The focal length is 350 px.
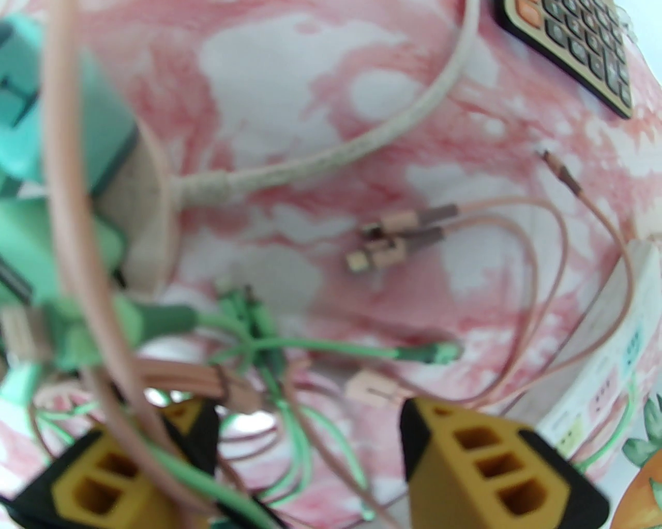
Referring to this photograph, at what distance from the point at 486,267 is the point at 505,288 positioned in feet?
0.057

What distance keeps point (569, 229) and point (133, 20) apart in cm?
24.0

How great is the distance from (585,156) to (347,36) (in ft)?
0.510

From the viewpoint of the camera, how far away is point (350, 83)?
4.82 inches

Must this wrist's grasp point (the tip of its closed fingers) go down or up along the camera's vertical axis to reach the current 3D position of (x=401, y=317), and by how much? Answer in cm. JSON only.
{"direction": "up", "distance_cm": 2.2}

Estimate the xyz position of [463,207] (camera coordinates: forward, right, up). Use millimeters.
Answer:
(134, 64, 18)

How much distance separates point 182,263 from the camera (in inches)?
4.74

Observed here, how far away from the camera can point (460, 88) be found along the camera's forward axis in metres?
0.130

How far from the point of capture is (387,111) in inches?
4.96

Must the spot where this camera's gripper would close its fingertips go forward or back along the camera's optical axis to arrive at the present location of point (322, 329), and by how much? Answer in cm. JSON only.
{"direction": "forward", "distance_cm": 4.2}

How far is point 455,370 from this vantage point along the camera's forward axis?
14.5 cm

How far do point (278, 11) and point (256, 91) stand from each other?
39 mm

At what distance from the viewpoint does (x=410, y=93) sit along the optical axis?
4.98 inches

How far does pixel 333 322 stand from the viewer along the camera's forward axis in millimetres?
132

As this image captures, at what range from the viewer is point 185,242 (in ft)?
0.393

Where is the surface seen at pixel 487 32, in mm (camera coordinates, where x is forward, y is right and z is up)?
(129, 90, 111)

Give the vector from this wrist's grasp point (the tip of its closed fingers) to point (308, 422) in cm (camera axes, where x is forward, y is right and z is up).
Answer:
(4.5, -0.3, -2.4)

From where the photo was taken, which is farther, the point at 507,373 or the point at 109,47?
the point at 507,373

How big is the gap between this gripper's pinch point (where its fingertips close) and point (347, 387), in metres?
0.042

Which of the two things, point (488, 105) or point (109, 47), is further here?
point (488, 105)

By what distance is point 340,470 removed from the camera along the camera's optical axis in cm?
14.2

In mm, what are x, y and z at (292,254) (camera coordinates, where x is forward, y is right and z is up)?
(127, -6, -1)

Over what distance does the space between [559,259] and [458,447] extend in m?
0.144

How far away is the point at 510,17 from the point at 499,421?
174 mm
